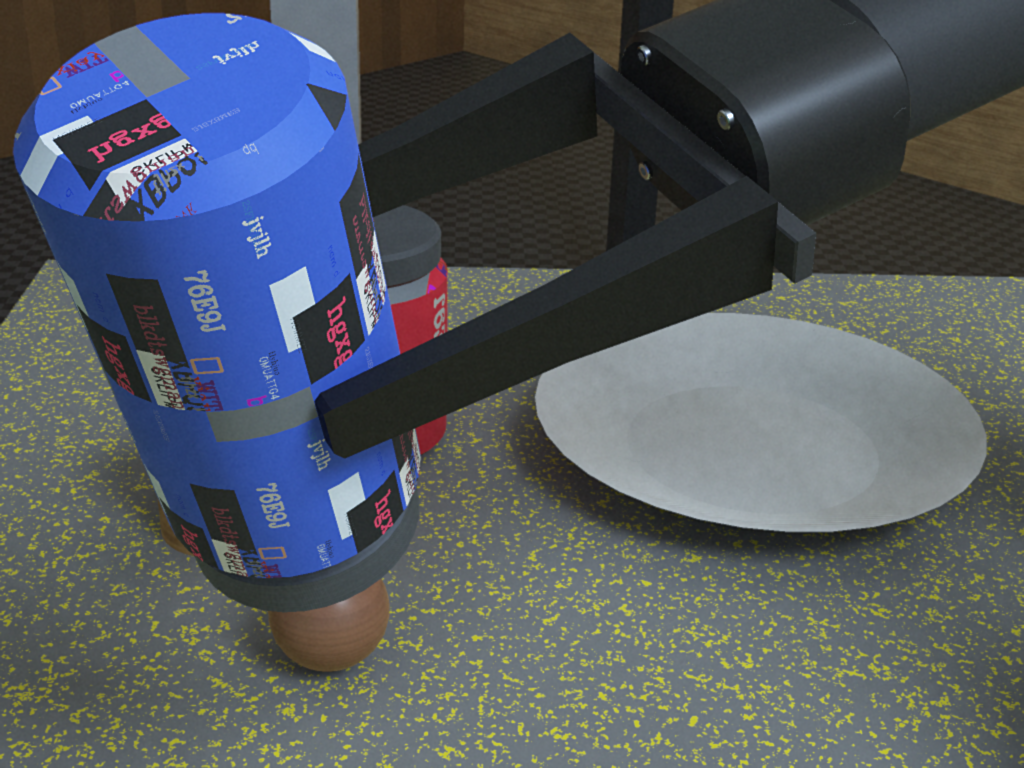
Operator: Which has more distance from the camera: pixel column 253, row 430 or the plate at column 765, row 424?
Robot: The plate at column 765, row 424.
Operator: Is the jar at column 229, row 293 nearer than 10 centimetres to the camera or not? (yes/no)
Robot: No.
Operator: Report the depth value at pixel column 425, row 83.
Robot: 391.0 centimetres.
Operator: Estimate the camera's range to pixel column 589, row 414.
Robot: 63.6 centimetres.
